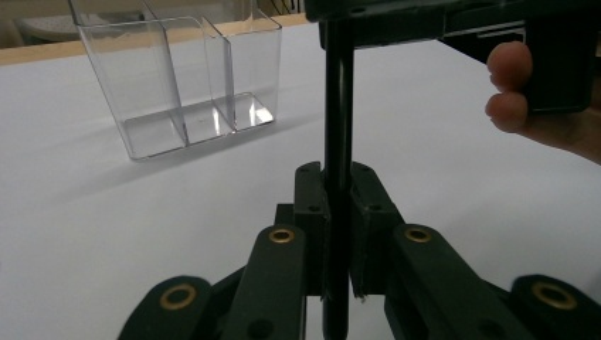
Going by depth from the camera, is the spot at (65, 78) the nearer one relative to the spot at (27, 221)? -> No
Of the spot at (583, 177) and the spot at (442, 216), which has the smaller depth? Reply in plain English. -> In the depth comparison of the spot at (583, 177) and the spot at (442, 216), the closer one is the spot at (442, 216).
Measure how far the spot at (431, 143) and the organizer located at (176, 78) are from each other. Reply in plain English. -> Taking depth into account, the spot at (431, 143) and the organizer located at (176, 78) are 224 mm apart.
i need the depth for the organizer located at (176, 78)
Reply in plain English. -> The range from the camera to the organizer located at (176, 78) is 209 mm.
